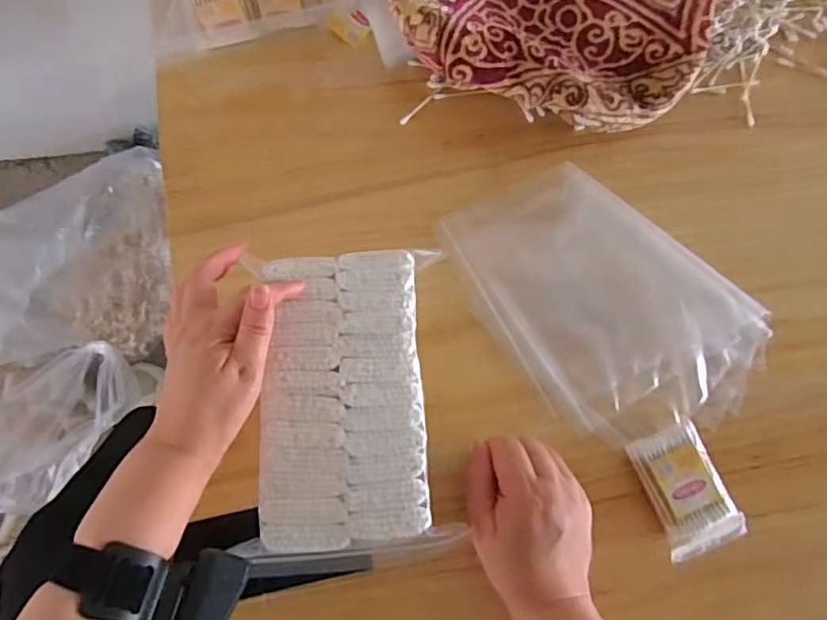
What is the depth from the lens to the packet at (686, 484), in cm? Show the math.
Edges: (664, 430), (715, 549)
Real size across the view ≈ 10.0 cm
Apparent size = sqrt((715 - 664)^2 + (549 - 430)^2) = 129 px
Focal length ≈ 600 px
Distance = focal length * real size / apparent size = 600 * 10.0 / 129 = 46.5 cm
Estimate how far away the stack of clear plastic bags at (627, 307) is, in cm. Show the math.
Edges: (463, 210), (733, 411)
Real size across the view ≈ 28.5 cm
Apparent size = sqrt((733 - 463)^2 + (411 - 210)^2) = 337 px
Distance = focal length * real size / apparent size = 600 * 28.5 / 337 = 50.7 cm
